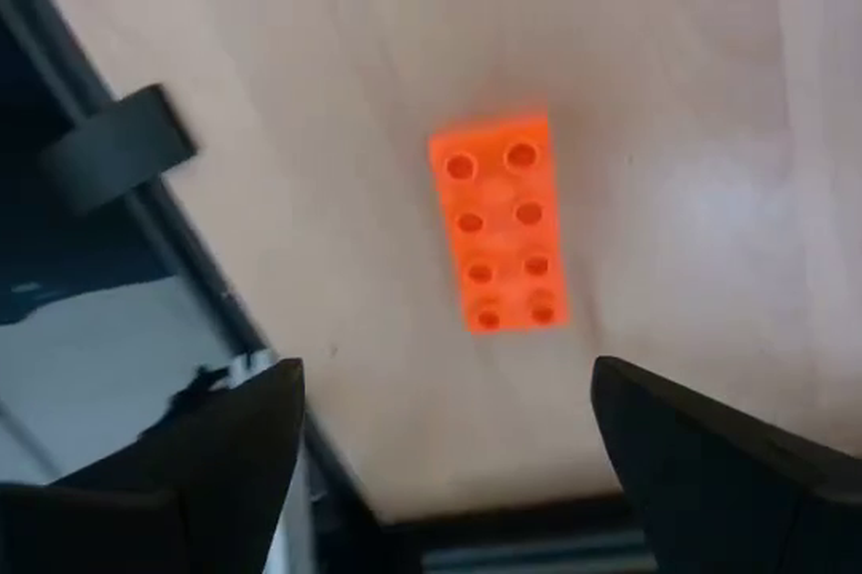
estimated depth of the flat orange eight-stud brick ... 0.148 m
the flat orange eight-stud brick lateral offset ... 0.019 m to the right
